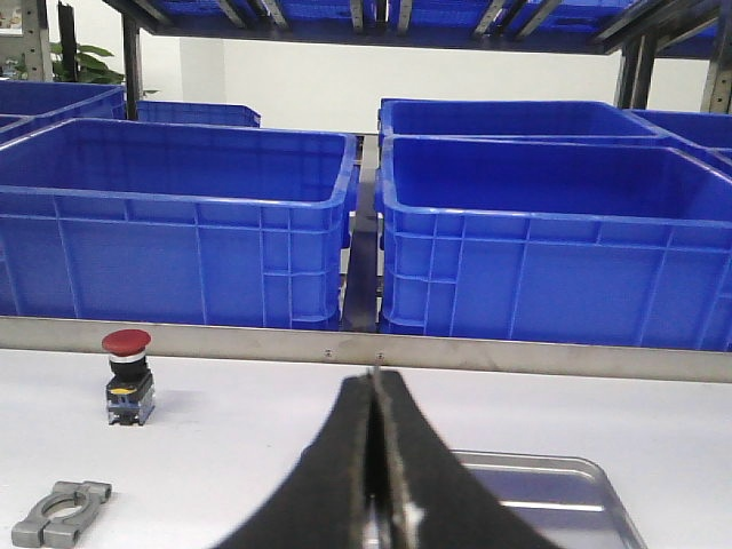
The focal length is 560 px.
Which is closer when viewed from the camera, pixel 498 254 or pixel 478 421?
pixel 478 421

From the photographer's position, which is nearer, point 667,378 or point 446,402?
point 446,402

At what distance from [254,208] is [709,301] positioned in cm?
46.6

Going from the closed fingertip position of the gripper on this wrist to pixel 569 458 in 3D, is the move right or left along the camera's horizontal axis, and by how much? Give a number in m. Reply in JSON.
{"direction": "right", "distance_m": 0.161}

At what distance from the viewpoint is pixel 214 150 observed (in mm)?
832

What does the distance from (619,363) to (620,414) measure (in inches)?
3.13

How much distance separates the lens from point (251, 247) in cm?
56.8

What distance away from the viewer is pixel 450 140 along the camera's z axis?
81.5 cm

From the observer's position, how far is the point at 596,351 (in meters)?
0.595

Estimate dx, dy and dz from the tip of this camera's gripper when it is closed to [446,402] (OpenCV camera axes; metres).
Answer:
(0.078, 0.103, 0.424)

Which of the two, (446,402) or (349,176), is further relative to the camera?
(349,176)

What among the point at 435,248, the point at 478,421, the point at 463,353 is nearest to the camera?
the point at 478,421

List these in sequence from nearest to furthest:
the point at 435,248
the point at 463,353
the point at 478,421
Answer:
1. the point at 478,421
2. the point at 435,248
3. the point at 463,353

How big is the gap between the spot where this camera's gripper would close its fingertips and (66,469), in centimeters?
40.5

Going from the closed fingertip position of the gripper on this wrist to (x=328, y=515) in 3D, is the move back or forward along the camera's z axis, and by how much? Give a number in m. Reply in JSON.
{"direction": "back", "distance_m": 0.049}

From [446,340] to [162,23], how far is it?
6.997ft

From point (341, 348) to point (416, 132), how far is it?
62.3 centimetres

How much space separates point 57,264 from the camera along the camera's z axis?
1.924 feet

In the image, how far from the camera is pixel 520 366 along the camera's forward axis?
1.979 ft

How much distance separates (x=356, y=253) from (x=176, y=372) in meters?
0.304

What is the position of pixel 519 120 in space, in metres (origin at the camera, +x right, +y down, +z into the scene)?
(0.303, -0.271, 1.089)

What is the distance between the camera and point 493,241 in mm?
555

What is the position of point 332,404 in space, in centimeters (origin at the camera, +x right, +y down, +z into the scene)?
(-2.8, 13.4, 52.8)

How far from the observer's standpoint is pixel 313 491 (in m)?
0.073

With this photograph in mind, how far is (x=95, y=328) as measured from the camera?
0.605m

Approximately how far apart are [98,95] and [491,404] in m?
0.876

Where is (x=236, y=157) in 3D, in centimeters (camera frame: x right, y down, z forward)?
(-18.7, -15.4, 83.5)
